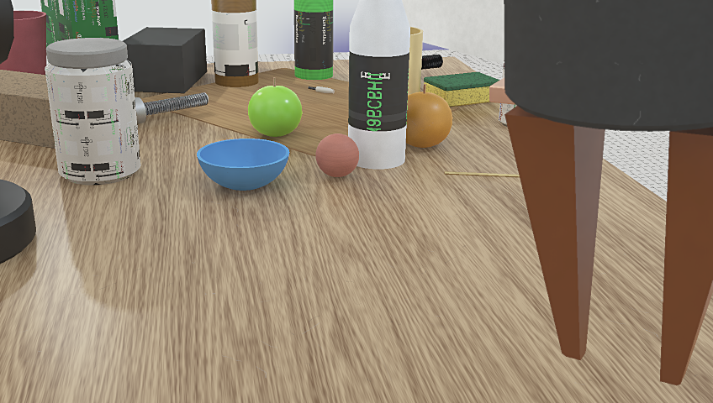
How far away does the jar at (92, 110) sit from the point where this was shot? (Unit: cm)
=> 73.7
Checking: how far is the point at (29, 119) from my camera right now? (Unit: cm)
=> 86.5
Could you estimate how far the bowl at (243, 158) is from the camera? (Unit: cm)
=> 80.6
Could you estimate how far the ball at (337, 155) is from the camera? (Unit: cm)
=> 77.4
